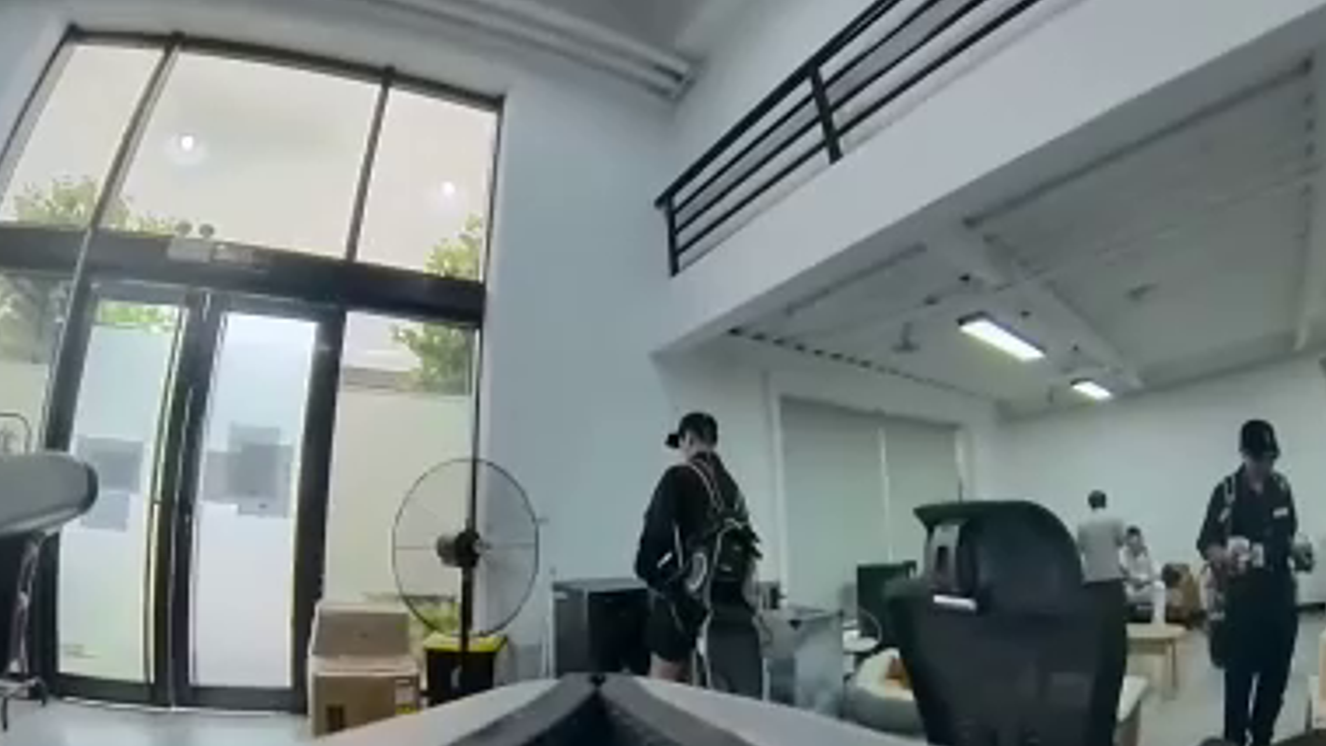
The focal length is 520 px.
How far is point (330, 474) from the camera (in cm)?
290.6
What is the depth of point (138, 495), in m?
2.349
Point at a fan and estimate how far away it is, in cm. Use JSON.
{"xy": [463, 544], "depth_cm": 220.5}
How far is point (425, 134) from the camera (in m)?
3.604
